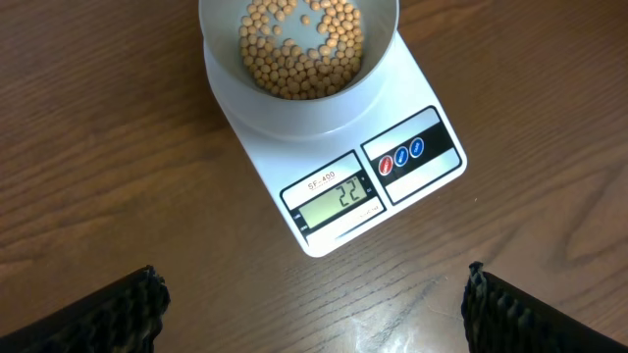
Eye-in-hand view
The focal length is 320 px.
1. From the camera's point of view, is the spot at <204, 66> more than 0.18 metres away? Reply YES or NO.
YES
2. From the camera's point of view, is the spot at <45, 277> more than 0.1 metres away? Reply YES or NO.
YES
3. From the camera's point of view, is the spot at <345, 169> more than 0.55 metres away? Reply YES or NO.
NO
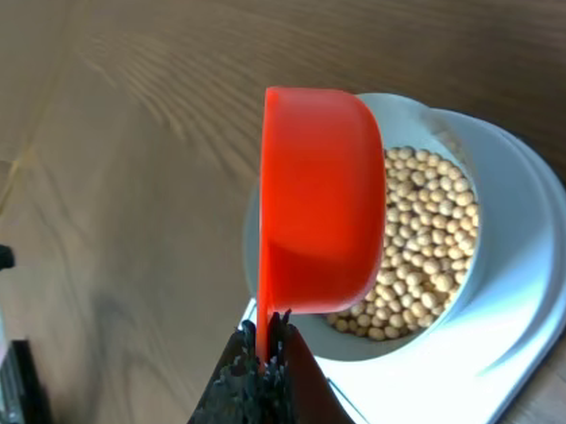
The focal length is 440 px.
4. From the camera's point of view, is the spot at <122, 22> more than 0.4 metres away? Reply YES or NO.
YES
5. From the camera's point of view, is the spot at <283, 66> more than 0.2 metres away? Reply YES or NO.
YES
6. From the camera's point of view, is the spot at <391, 168> more than 0.1 metres away? Reply YES or NO.
YES
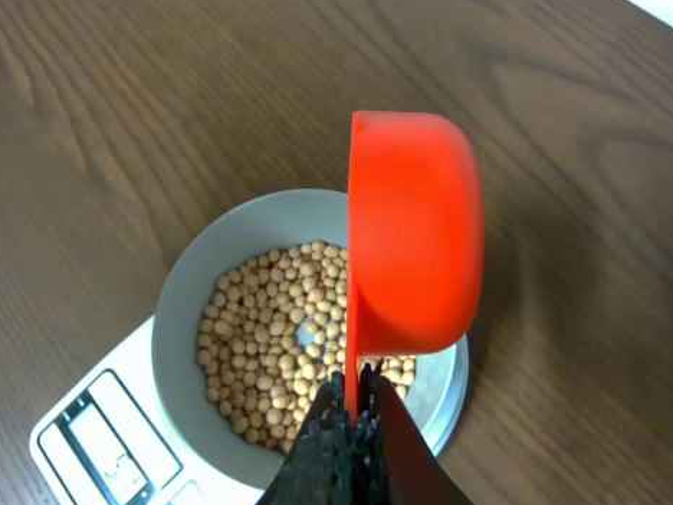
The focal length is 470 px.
7. From the camera's point of view, is the spot at <552, 264> more than 0.5 metres away? Reply YES or NO.
NO
8. From the camera's point of view, is the spot at <207, 433> more than 0.1 metres away? Reply YES or NO.
YES
9. From the camera's point of view, is the spot at <420, 19> more than 0.22 metres away? Reply YES or NO.
YES
